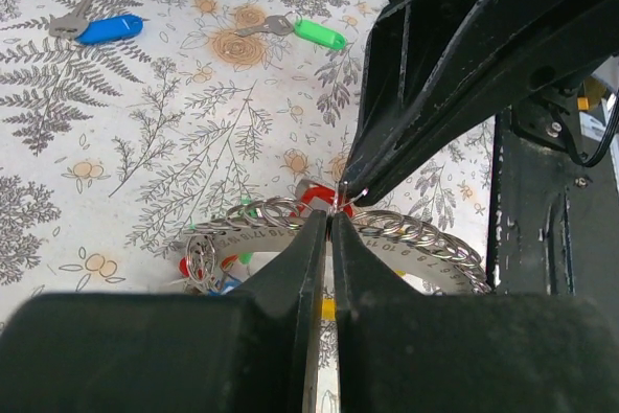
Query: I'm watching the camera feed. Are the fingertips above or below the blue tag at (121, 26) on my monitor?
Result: below
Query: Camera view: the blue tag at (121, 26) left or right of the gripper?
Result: left
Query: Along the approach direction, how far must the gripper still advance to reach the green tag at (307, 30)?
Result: 243 mm
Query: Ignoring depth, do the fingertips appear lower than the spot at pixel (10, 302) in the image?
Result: no
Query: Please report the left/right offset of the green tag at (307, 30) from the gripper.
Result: left 21 mm
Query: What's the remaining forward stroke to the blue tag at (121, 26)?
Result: 195 mm
